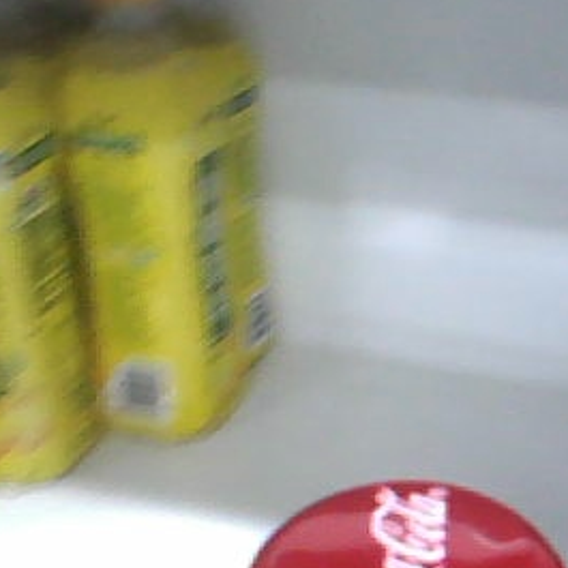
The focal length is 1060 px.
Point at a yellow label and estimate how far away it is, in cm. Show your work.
Pixel: (148, 163)
Opposite edges: (137, 69), (178, 435)
Size in the image = sqrt((178 - 137)^2 + (435 - 69)^2) = 368 px
Physical size ≈ 16.6 cm
Distance from the camera = focal length * physical size / size in the image = 1060 * 16.6 / 368 = 47.8 cm
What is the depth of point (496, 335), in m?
0.57
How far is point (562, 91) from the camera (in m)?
0.50
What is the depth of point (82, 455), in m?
0.48
